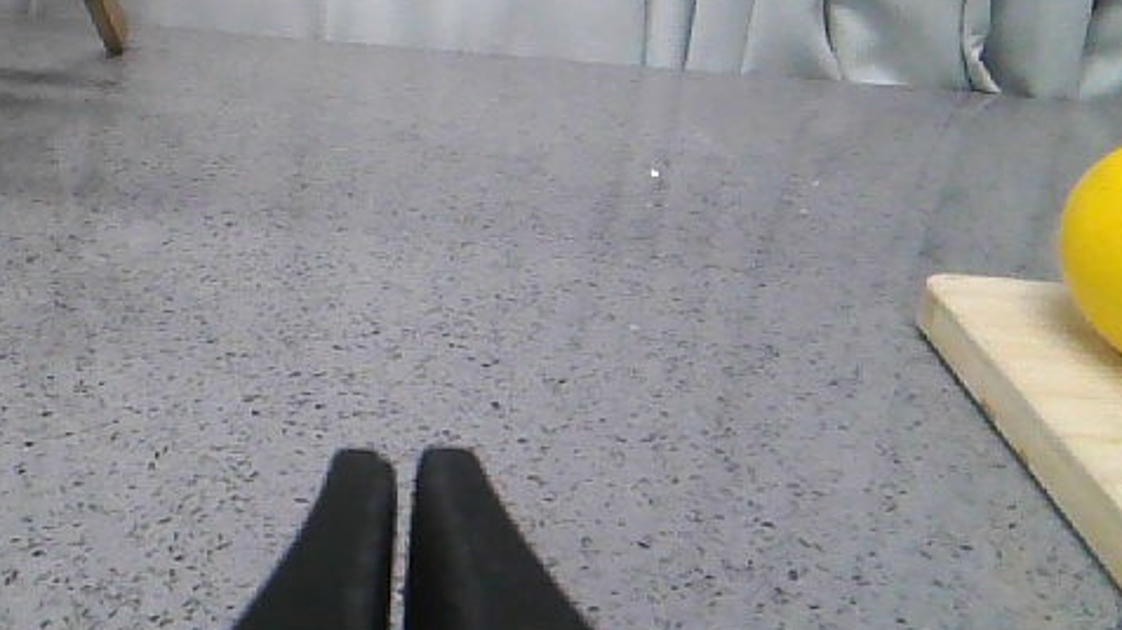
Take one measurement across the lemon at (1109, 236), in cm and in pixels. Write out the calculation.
Real size ~ 5.3 cm
Edges: (1109, 156), (1109, 342)
Size in the image = 342 - 156 = 186 px
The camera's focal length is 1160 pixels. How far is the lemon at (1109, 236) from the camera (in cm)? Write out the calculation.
Depth = focal length * real size / size in the image = 1160 * 5.3 / 186 = 33.1 cm
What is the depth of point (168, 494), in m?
0.28
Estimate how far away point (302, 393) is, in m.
0.32
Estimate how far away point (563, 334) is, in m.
0.36
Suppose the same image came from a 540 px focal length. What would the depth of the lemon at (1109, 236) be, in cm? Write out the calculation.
Depth = focal length * real size / size in the image = 540 * 5.3 / 186 = 15.4 cm
